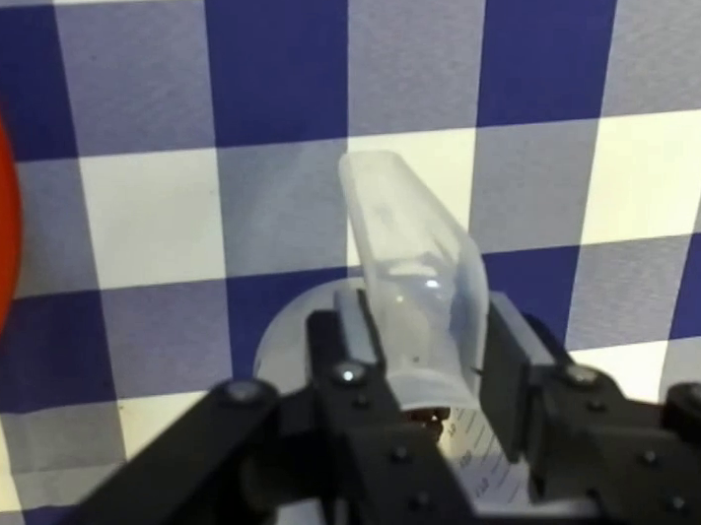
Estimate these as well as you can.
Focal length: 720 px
<question>Need to know if pixel (661, 295) is further from the camera than pixel (89, 106).</question>
<answer>Yes</answer>
<question>Find the distance between pixel (699, 365) and the camera. Answer in cm.</question>
<answer>29.9 cm</answer>
<question>How far would I have to move to get from pixel (699, 365) to pixel (551, 268) in a straight line in cm?</question>
<answer>8.3 cm</answer>
